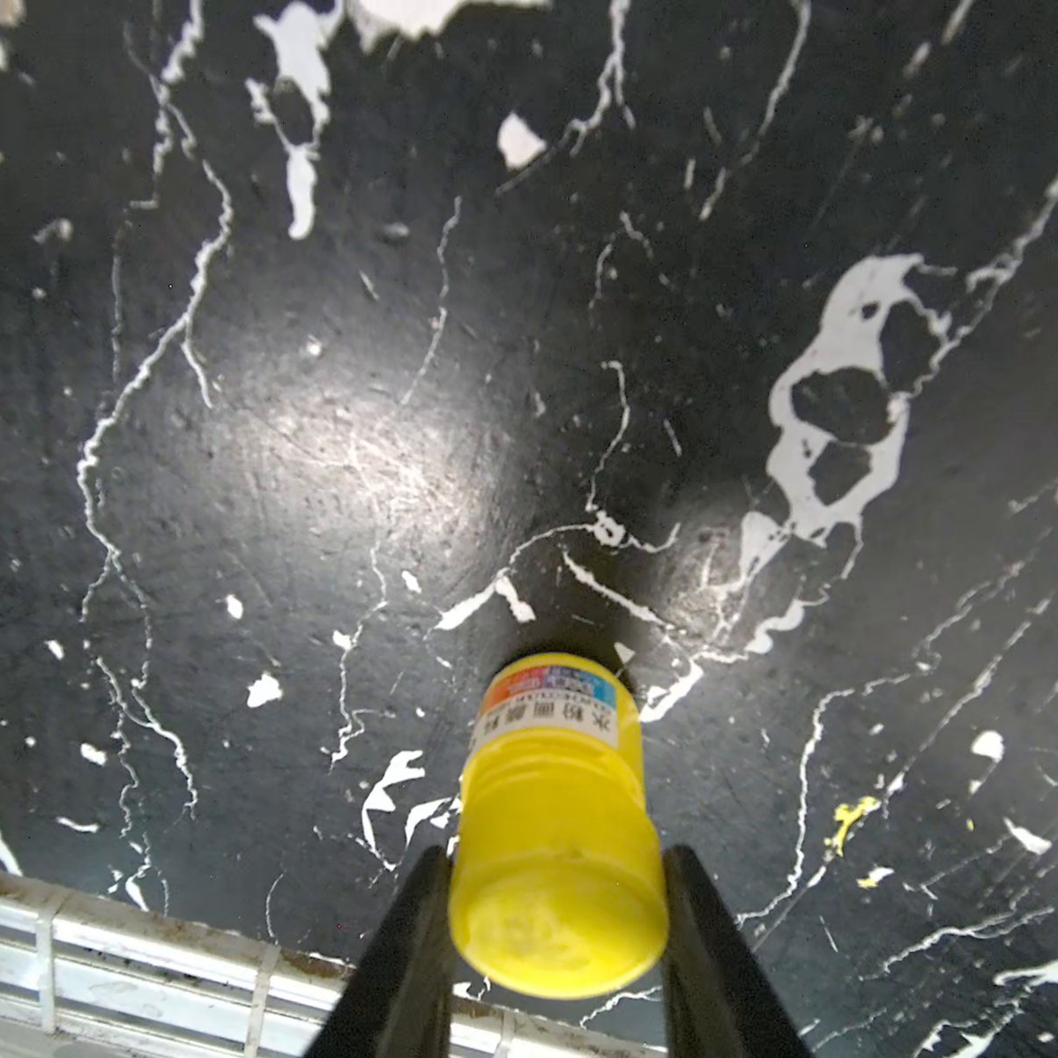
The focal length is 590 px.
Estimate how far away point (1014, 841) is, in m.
0.135
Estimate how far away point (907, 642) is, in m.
0.114
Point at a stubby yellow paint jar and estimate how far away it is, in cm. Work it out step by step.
Position in the image: (558, 890)
Edges: (460, 835), (648, 818)
Span in the image = √((648 − 460)² + (835 − 818)²) = 189 px
True span ≈ 2.7 cm
Distance = focal length × true span ÷ span in the image = 590 × 2.7 ÷ 189 = 8.4 cm
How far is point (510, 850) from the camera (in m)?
0.079
